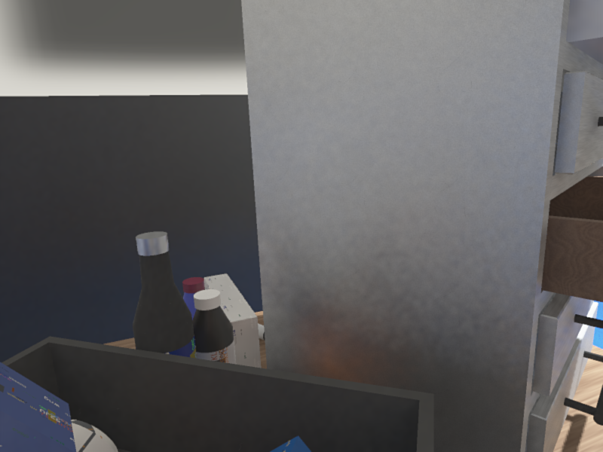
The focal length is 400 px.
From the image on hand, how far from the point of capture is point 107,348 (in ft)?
1.349

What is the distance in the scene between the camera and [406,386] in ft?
1.269

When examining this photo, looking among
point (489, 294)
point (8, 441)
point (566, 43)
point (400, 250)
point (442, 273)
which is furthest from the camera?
point (400, 250)

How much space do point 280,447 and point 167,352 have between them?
171 millimetres

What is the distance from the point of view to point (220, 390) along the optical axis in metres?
0.372

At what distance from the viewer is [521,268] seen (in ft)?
0.971

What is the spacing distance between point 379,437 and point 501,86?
0.286m

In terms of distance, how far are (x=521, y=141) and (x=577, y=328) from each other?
24.2 centimetres

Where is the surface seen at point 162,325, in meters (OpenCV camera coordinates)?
(-0.139, 0.099, 0.403)

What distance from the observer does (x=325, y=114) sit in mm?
388

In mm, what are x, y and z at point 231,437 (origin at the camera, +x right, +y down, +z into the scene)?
(-67, 200, 381)

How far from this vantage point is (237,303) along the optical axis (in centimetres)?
57.0

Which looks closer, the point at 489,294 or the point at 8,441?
the point at 8,441

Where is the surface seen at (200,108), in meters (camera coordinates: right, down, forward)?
(-0.215, -0.249, 0.856)

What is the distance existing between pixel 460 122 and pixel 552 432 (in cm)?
29.4

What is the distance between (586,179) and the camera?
512 mm

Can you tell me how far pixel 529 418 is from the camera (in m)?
0.351

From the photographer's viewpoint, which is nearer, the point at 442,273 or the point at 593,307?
the point at 442,273

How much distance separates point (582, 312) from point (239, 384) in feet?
1.170

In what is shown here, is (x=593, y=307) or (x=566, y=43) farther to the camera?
(x=593, y=307)

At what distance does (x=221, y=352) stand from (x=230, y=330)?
0.087 ft

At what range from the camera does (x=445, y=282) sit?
339 mm

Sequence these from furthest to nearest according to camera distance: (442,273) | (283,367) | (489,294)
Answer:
(283,367) → (442,273) → (489,294)
